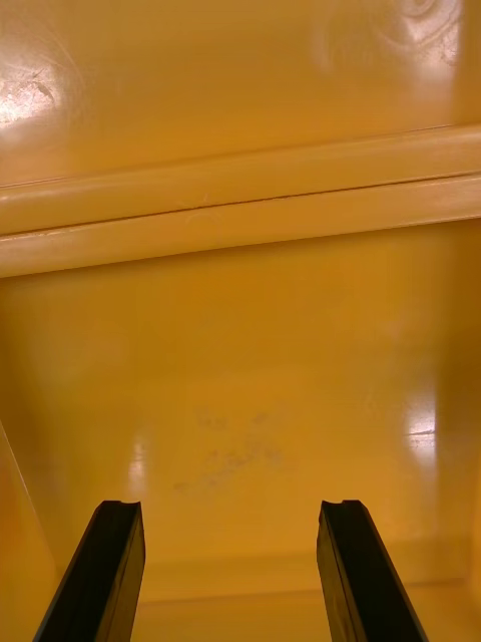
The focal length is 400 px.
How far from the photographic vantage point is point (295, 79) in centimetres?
18.3

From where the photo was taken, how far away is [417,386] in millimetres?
236

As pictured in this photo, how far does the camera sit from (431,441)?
0.25m

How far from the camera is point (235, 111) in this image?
0.19 meters

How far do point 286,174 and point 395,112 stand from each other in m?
0.09

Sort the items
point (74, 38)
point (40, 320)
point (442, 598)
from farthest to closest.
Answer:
point (442, 598) > point (40, 320) > point (74, 38)

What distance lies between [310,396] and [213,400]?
0.06 meters

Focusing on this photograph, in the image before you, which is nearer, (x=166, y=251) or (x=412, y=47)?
(x=166, y=251)

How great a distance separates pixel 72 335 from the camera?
22.6 centimetres

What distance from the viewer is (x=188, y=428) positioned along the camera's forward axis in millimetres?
246

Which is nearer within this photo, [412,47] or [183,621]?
[412,47]

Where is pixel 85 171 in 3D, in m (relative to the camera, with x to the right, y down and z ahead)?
(-0.073, -0.075, 0.197)

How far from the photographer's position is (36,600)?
266mm

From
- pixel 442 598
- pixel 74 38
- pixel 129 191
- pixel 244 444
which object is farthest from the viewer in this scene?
pixel 442 598

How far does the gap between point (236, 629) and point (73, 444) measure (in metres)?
0.18

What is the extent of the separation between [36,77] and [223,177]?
0.390ft

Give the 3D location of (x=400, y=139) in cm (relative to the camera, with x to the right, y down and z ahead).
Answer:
(5.7, -6.2, 13.4)

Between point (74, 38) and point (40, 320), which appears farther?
point (40, 320)

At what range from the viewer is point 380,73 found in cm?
18.2

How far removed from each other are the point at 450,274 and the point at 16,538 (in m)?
0.31

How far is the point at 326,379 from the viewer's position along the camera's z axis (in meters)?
0.23

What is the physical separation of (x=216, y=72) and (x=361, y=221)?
4.09 inches

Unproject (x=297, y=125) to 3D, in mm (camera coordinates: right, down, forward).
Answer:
(31, -94, 190)
